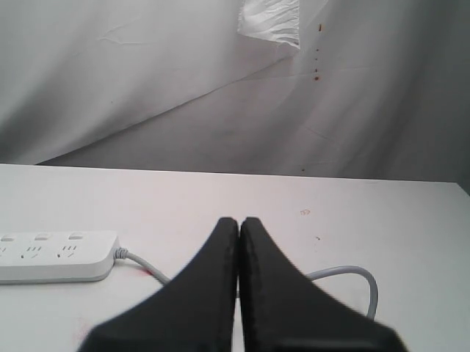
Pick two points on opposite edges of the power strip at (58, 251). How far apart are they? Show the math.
Physical size ≈ 6.2 cm
Opposite edges: (58, 232), (59, 281)
Apparent size = √((59 - 58)² + (281 - 232)²) = 49 px
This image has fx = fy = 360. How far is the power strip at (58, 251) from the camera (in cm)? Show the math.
Distance from the camera = focal length · physical size / apparent size = 360 · 6.2 / 49 = 45.6 cm
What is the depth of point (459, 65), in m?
0.85
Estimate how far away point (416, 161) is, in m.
0.95
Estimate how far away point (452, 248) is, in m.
0.50
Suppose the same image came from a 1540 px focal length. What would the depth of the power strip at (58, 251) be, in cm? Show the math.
Distance from the camera = focal length · physical size / apparent size = 1540 · 6.2 / 49 = 194.9 cm
